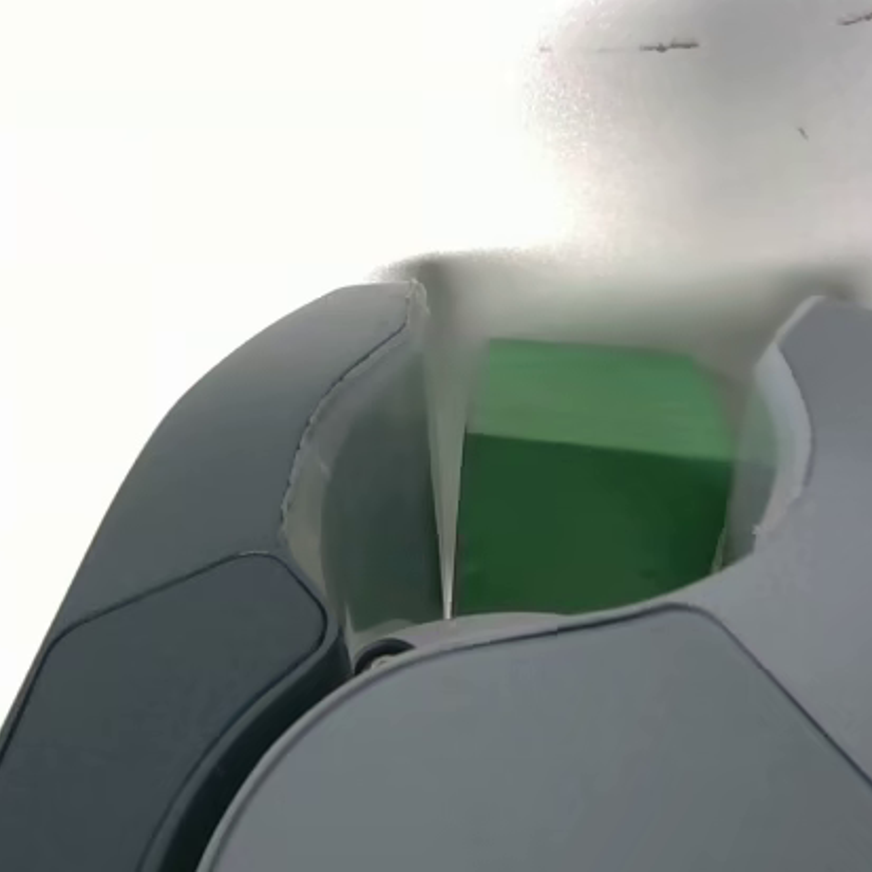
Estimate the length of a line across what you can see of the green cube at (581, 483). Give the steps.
Physical size ~ 3.9 cm
Opposite edges: (461, 475), (726, 494)
Size in pixels = sqrt((726 - 461)**2 + (494 - 475)**2) = 266 px
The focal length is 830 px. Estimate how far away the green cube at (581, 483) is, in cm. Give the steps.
Depth = focal length * physical size / size in pixels = 830 * 3.9 / 266 = 12.2 cm
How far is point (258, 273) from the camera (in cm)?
16.1
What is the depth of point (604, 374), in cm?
14.1
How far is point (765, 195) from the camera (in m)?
0.140
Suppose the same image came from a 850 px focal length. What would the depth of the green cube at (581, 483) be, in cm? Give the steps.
Depth = focal length * physical size / size in pixels = 850 * 3.9 / 266 = 12.5 cm
